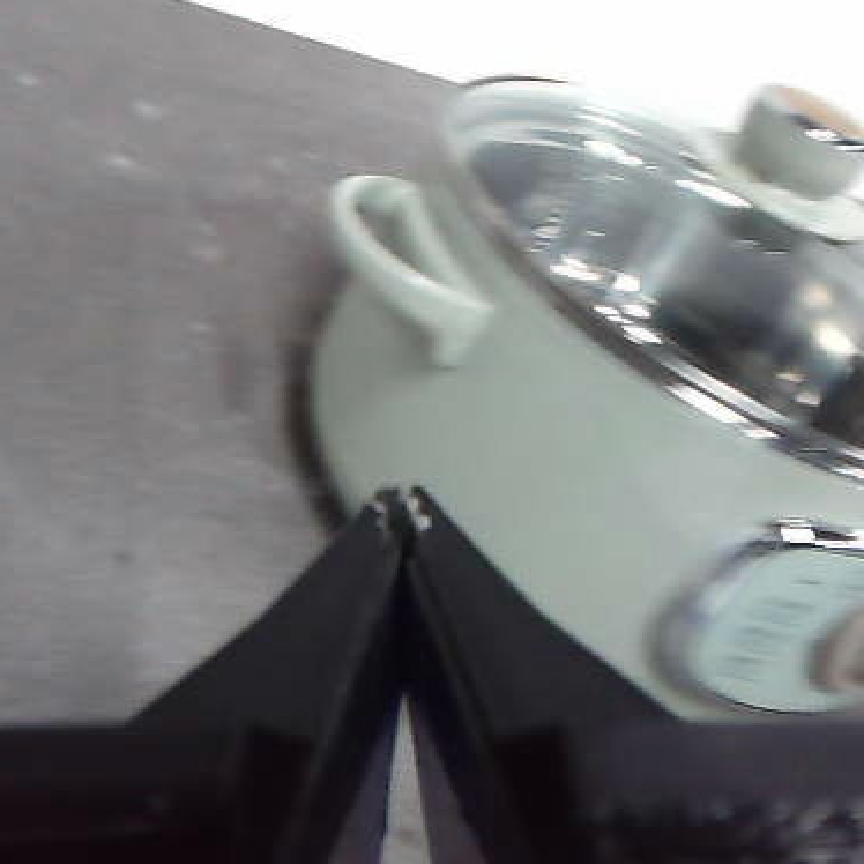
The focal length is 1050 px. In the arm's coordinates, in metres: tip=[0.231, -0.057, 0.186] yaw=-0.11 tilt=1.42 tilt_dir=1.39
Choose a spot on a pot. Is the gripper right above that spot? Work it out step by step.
Pot: at (661, 451)
Going straight down, the gripper lands: below the image
Error right in the image ~ 0.100 m
Error up in the image ~ 0.129 m
Image right, in the arm's axes = (cos(yaw), sin(yaw)) = (cos(-0.11), sin(-0.11)) = (0.994, -0.110)
Image up, in the arm's axes = (-sin(yaw), cos(yaw)) = (0.110, 0.994)
Move = error right * image right + error up * image up = 0.100 * (0.994, -0.110) + 0.129 * (0.110, 0.994) = (0.114, 0.117) m
Goal = tip + move = (0.231, -0.057) + (0.114, 0.117) = (0.345, 0.060) m
Length of the move = sqrt(0.114**2 + 0.117**2) = 0.163 m
Lined up (within 0.02 m)? 0.163 >= 0.02, so no
